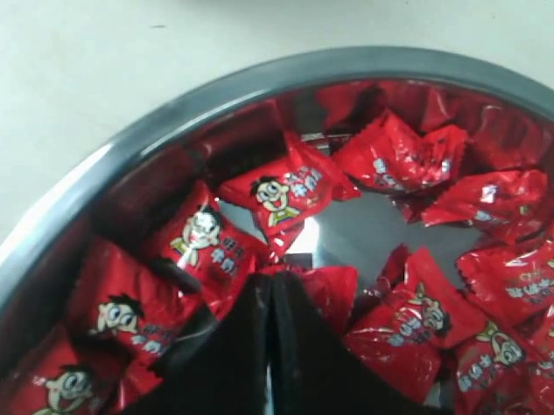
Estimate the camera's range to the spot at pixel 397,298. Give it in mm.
about 140mm
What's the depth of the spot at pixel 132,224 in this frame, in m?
about 0.126m
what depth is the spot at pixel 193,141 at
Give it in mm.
about 109mm
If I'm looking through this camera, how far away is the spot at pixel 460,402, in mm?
about 142mm
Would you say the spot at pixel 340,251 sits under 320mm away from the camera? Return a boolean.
true
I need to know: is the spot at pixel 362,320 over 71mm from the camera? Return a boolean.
true
